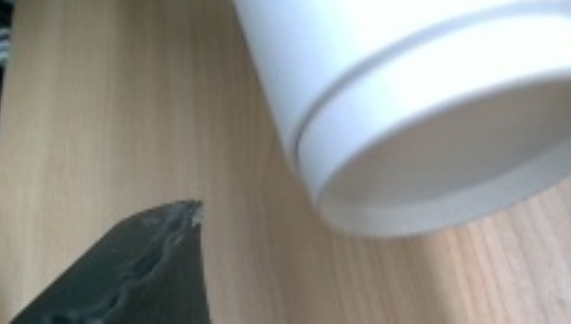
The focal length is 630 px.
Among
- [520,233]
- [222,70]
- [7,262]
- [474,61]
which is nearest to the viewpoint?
[474,61]

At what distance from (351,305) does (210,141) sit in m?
0.10

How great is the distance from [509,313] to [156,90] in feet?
0.59

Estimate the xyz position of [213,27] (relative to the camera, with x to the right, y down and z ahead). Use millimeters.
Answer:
(-32, -62, 304)

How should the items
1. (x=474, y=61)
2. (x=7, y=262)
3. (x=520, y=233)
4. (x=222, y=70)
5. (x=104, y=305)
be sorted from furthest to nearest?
(x=222, y=70) → (x=7, y=262) → (x=520, y=233) → (x=474, y=61) → (x=104, y=305)

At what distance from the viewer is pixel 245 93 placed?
10.88 inches

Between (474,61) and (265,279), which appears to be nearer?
(474,61)

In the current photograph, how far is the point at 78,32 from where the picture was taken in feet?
1.06

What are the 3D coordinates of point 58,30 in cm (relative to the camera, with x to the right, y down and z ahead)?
(-10.8, -6.3, 32.8)

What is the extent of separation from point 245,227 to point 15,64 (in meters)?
0.15

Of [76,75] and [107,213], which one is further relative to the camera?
[76,75]

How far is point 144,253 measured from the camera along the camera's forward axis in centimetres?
8.0

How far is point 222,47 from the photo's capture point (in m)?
0.29

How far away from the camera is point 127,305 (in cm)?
7.1

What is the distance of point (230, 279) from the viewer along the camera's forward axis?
22.7 centimetres

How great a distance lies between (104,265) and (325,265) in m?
0.15

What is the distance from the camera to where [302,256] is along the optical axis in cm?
22.5

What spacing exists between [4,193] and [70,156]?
0.097 ft

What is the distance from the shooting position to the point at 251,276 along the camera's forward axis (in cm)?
22.6

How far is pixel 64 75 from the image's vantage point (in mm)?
308

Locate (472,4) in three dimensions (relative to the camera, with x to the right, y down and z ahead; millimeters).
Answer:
(28, -24, 92)

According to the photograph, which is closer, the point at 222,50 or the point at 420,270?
the point at 420,270

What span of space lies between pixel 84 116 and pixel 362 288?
15.1 centimetres
